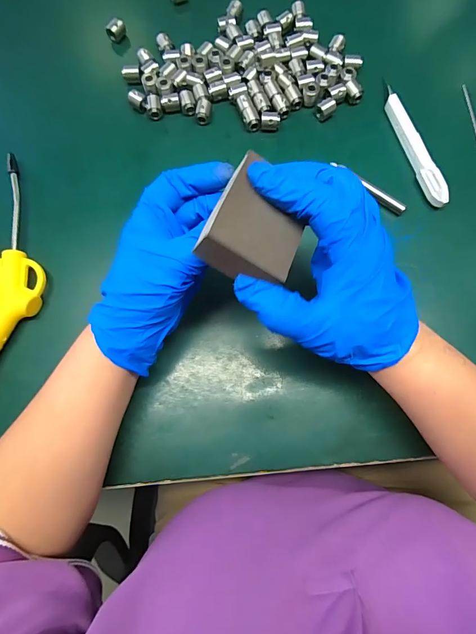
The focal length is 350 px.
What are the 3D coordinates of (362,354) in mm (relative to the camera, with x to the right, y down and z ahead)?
(77, 24, 216)

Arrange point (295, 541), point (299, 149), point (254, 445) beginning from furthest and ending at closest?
point (299, 149) → point (254, 445) → point (295, 541)

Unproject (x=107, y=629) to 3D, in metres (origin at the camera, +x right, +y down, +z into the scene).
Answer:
(-0.063, 0.151, 0.167)

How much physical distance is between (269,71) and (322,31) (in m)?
0.368

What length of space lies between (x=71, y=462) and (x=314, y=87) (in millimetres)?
394

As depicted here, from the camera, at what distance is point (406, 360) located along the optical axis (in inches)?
8.83

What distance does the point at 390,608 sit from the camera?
0.184 meters

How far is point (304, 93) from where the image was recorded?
347 mm

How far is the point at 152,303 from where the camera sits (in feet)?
0.753

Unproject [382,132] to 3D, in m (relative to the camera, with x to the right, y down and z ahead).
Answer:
(0.147, -0.187, 0.352)

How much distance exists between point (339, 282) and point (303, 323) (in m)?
0.030

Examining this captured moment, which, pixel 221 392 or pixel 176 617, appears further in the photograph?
pixel 221 392

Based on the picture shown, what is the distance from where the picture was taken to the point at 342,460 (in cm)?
27.9

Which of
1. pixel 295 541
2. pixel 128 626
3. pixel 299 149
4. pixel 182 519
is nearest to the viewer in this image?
pixel 128 626

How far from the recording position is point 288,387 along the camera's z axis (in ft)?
0.961

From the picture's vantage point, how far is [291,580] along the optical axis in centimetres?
19.2

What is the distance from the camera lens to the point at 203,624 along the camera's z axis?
0.171 m

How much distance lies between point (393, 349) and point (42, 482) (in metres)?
0.244

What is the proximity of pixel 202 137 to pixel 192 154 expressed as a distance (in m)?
0.021

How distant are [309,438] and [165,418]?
0.120m

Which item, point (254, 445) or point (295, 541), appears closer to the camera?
point (295, 541)

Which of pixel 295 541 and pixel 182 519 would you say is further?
pixel 182 519

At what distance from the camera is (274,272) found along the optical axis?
0.186 meters
